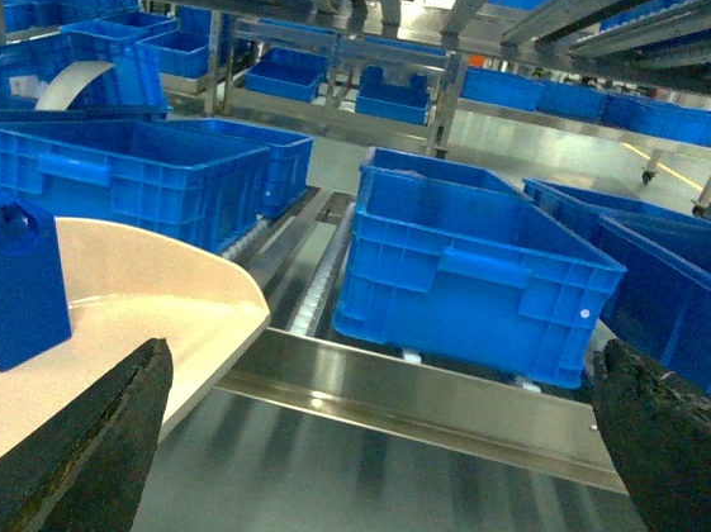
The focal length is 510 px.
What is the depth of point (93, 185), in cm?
67.4
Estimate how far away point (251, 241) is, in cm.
98.1
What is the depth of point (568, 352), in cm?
60.1
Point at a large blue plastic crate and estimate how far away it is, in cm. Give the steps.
Position in the image: (461, 272)
Edges: (352, 247), (601, 306)
Size in the image = √((601 - 352)² + (306 - 247)²) = 256 px
Real size ≈ 29.4 cm
Depth = focal length · real size / size in the image = 510 · 29.4 / 256 = 58.6 cm
